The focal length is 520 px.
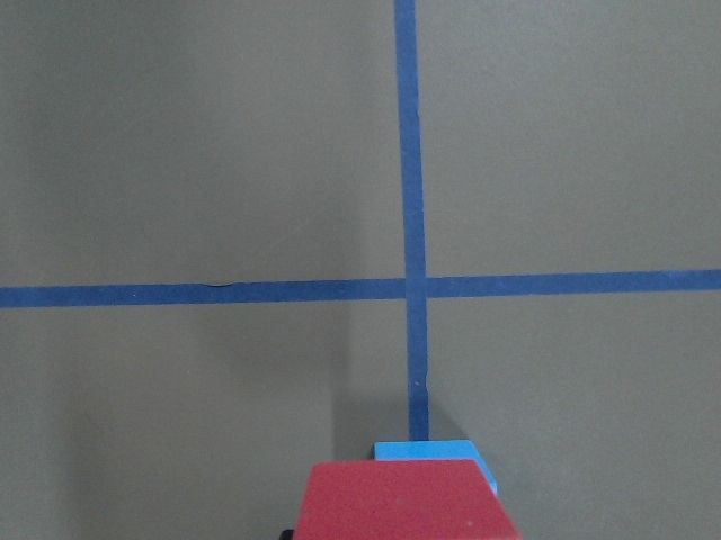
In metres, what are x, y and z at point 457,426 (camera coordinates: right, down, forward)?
(0.049, 0.078, 0.263)

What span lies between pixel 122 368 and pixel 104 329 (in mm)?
22

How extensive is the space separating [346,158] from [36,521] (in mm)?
243

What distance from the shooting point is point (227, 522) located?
0.872 ft

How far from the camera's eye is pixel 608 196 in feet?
0.84

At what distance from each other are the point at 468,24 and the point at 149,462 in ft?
0.88

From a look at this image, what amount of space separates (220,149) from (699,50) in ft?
0.78

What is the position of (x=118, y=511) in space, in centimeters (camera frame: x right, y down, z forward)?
(-12.3, 12.2, 26.6)

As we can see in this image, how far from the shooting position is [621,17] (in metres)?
0.25

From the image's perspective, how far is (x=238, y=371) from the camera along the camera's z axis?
26.2 cm

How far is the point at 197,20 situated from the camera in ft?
0.83

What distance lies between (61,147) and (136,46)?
0.203 feet

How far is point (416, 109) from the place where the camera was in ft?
0.83

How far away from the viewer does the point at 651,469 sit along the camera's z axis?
26.4 cm

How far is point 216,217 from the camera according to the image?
0.26 meters

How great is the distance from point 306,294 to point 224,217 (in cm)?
5.5

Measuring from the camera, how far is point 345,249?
258 mm

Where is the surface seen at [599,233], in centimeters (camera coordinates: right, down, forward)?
(11.8, -1.9, 25.7)
